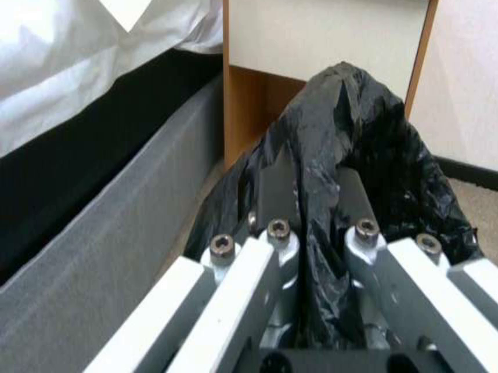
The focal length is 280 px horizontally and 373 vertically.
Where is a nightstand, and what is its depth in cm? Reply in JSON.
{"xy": [299, 18], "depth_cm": 54.3}
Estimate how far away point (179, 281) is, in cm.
7.5
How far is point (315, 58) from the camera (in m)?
0.563
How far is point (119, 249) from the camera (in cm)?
45.2
